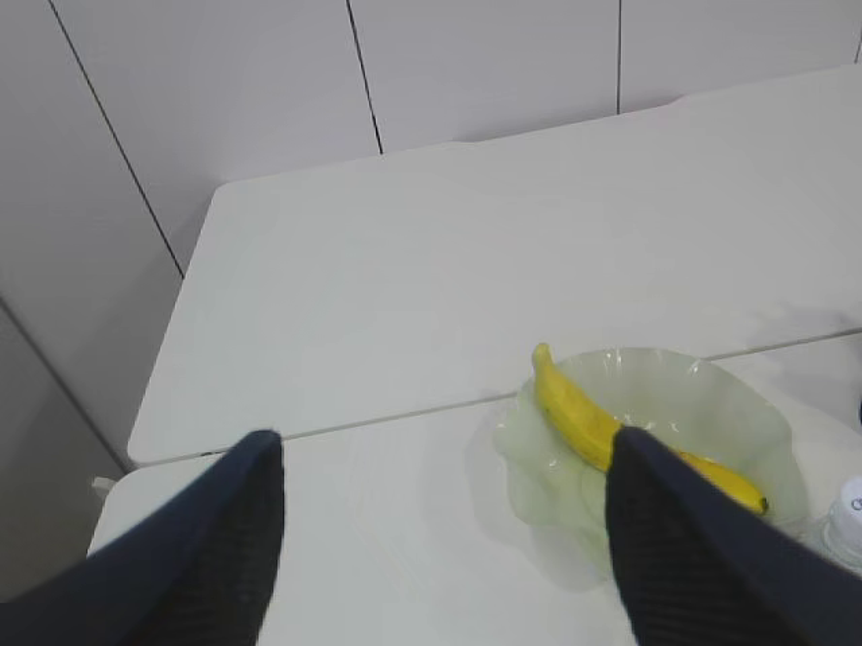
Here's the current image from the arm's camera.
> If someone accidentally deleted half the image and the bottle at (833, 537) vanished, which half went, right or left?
right
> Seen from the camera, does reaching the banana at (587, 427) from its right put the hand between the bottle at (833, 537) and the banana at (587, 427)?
yes
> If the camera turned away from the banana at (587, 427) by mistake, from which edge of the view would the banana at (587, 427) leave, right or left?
right
